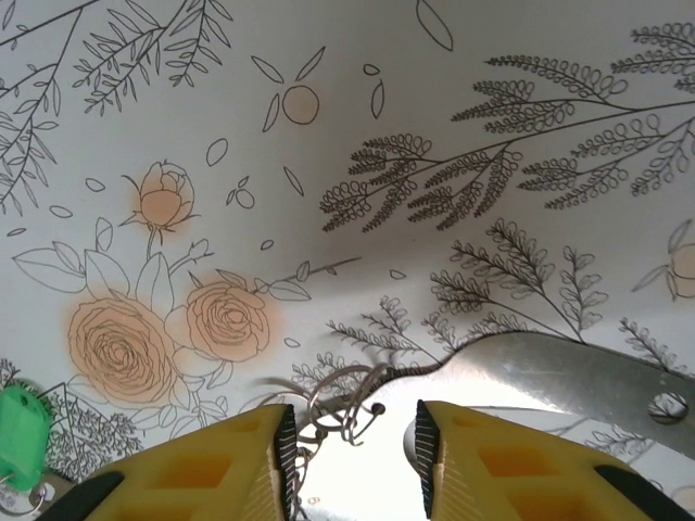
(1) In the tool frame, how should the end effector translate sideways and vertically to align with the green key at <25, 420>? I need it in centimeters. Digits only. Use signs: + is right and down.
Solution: -11.5, 4.2
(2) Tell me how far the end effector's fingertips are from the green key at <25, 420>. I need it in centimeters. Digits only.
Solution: 13.0
